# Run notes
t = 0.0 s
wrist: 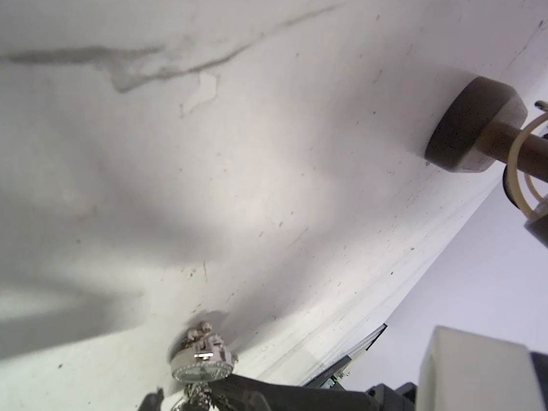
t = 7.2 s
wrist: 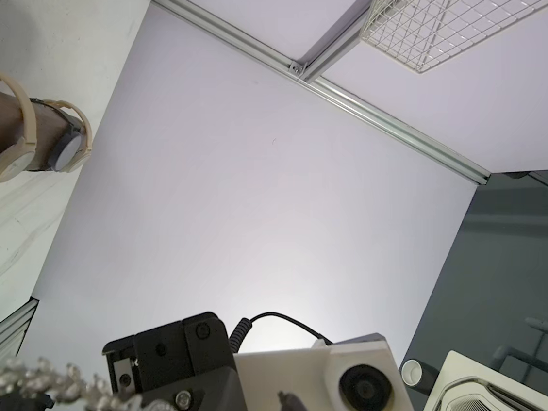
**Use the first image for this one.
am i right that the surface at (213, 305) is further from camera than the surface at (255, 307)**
no

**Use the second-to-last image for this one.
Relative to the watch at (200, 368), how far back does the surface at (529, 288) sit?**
56.1cm

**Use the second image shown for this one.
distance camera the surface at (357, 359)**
15.5cm

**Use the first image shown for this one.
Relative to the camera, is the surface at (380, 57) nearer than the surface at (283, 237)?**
yes

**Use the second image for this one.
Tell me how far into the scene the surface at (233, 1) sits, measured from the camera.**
70.7cm

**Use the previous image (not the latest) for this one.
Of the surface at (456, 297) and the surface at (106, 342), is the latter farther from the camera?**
no

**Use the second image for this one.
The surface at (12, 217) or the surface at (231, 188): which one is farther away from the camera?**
the surface at (231, 188)

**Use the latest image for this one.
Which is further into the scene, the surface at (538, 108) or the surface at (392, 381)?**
the surface at (538, 108)

